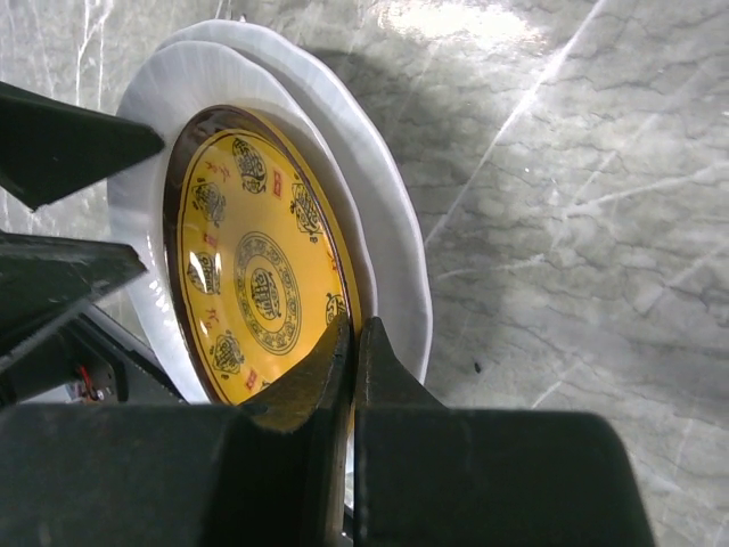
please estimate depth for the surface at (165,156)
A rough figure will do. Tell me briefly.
The surface at (165,156) sits 21 centimeters from the camera.

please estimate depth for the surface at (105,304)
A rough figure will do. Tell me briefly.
The surface at (105,304) sits 41 centimeters from the camera.

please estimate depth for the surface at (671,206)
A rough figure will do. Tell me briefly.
The surface at (671,206) sits 14 centimeters from the camera.

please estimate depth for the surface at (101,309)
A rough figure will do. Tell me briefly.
The surface at (101,309) sits 41 centimeters from the camera.

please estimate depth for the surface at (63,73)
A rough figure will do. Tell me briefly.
The surface at (63,73) sits 33 centimeters from the camera.

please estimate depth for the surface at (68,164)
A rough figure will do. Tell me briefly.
The surface at (68,164) sits 21 centimeters from the camera.

